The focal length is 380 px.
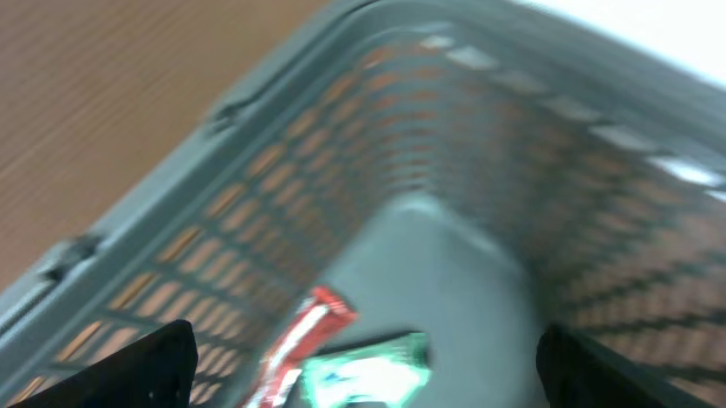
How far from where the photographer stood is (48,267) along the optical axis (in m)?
0.174

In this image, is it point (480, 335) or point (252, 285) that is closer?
point (252, 285)

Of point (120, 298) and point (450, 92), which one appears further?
point (450, 92)

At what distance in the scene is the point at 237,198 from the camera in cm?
24.0

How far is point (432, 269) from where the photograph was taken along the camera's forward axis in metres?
0.416

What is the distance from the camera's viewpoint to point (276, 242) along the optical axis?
0.304 metres

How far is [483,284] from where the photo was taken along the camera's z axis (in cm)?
40.4

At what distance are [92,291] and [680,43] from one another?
0.500 meters

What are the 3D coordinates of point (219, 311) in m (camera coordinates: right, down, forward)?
(-0.110, 0.082, 0.291)

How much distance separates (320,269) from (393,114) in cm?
18.5

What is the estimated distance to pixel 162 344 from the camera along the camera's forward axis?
8.3 cm

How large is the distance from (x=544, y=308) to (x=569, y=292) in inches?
1.75

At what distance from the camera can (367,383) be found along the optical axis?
0.360 metres

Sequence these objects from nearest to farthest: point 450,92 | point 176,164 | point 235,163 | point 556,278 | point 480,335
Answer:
point 176,164, point 235,163, point 450,92, point 556,278, point 480,335

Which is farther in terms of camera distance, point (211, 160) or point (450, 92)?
point (450, 92)

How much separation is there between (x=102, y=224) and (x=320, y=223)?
7.33 inches

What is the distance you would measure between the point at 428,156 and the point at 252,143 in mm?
185

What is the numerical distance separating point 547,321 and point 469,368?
0.091m

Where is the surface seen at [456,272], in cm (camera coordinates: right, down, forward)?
(10.2, 7.5, 41.2)

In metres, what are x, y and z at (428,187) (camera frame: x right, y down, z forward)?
(0.070, -0.018, 0.409)

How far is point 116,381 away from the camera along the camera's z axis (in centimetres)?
6.8

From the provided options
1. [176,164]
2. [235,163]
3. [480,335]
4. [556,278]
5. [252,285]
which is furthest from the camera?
[480,335]

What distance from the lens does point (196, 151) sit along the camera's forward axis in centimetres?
20.1
